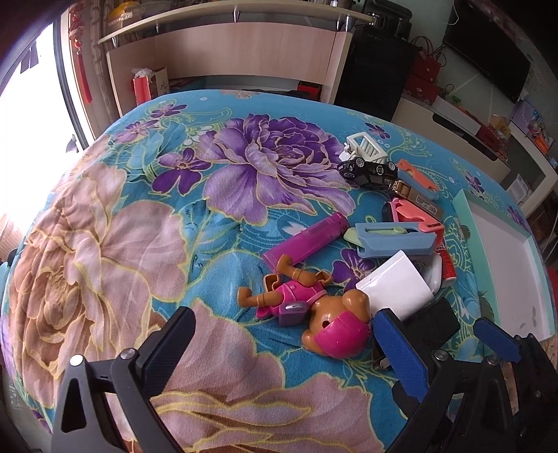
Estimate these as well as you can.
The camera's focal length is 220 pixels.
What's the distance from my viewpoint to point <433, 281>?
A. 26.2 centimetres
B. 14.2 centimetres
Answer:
B
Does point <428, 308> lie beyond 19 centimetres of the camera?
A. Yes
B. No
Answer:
B
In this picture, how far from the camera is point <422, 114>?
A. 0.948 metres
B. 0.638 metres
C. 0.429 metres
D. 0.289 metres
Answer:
A
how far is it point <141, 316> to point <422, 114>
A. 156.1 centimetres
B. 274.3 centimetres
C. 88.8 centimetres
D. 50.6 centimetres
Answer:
A
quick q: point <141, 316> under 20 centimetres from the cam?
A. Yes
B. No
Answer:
A
